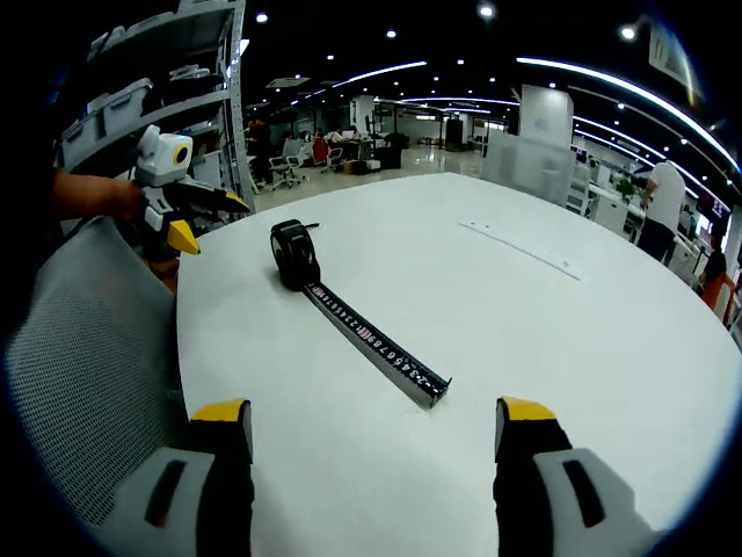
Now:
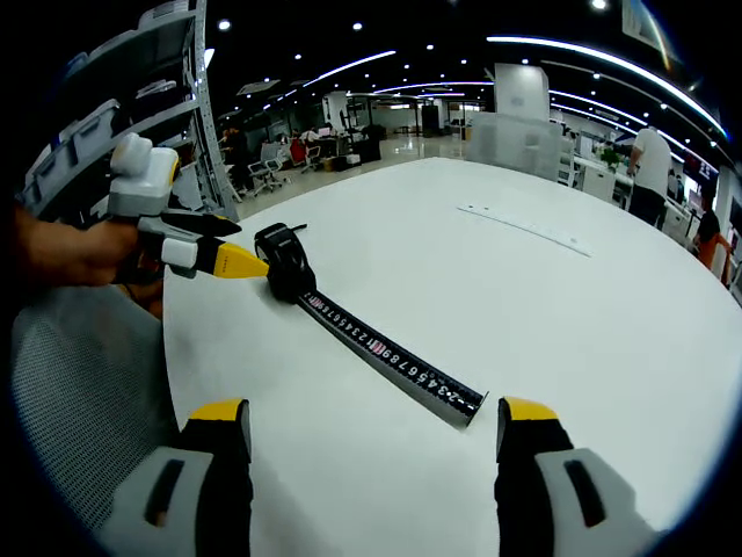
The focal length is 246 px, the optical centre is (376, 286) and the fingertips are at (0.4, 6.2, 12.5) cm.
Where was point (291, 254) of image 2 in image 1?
[301, 248]
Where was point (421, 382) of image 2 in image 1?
[397, 365]
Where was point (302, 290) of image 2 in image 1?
[307, 280]
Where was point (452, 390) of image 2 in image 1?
[422, 374]
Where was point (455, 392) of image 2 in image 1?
[423, 376]
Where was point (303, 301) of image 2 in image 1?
[307, 289]
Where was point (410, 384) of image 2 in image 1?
[388, 366]
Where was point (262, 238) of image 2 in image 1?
[278, 231]
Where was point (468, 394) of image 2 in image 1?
[435, 380]
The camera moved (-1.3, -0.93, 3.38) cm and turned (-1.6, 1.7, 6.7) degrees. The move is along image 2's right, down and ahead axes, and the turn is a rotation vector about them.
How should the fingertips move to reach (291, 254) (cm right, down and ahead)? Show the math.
Same point in image 1: (301, 248)
Lens distortion: small
Without the rotation = (301, 248) rotated by (1.6, -1.7, -6.7) degrees = (288, 250)
Disparity in y = 250 - 254 = -4 px, too small to triangulate
Estimated depth ≈ 26.4 cm
Right of the camera ≈ -9.5 cm
Down from the camera ≈ -3.5 cm
Offset = (right, down, depth) - fingertips = (-9.5, -3.5, 26.4) - (0.4, 6.2, 12.5) = (-9.9, -9.7, 13.9) cm
Between the fingers? no
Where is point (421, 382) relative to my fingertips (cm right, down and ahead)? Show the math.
Same point in image 1: (397, 365)
Lens distortion: too large to triangulate
Estimated depth ≈ 17.8 cm
Right of the camera ≈ 3.5 cm
Down from the camera ≈ 7.5 cm
Offset = (right, down, depth) - fingertips = (3.5, 7.5, 17.8) - (0.4, 6.2, 12.5) = (3.1, 1.3, 5.3) cm
Between the fingers? no
